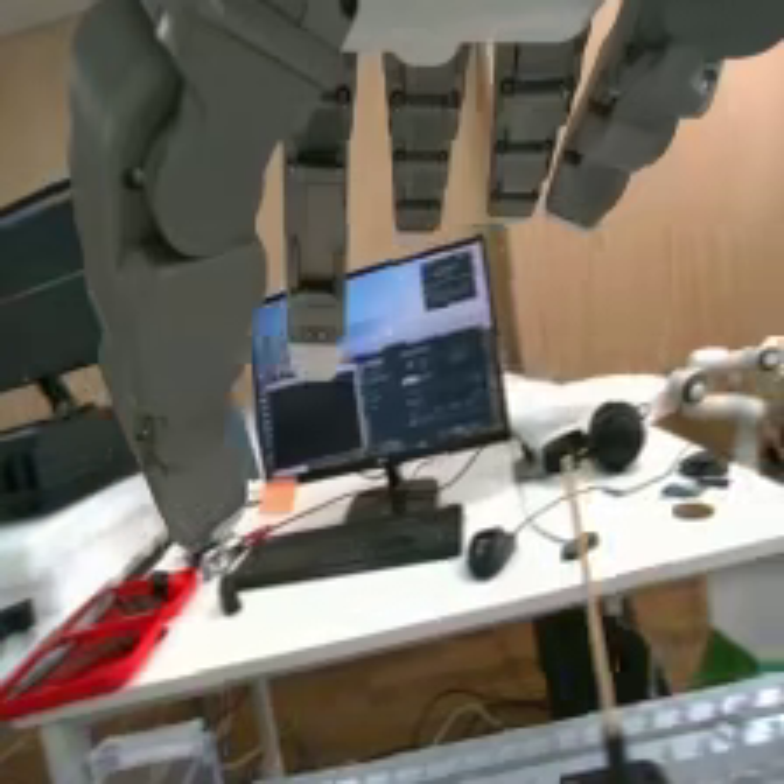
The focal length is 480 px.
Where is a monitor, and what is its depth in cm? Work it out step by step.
Pixel: (421, 365)
Edges: (258, 392), (493, 338)
Span in the image = √((493 − 258)² + (392 − 338)²) = 241 px
True span ≈ 52.1 cm
Distance from the camera = focal length × true span ÷ span in the image = 480 × 52.1 ÷ 241 = 103.8 cm
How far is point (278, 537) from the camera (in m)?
1.009
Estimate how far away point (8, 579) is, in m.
0.936
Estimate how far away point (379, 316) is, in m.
1.019
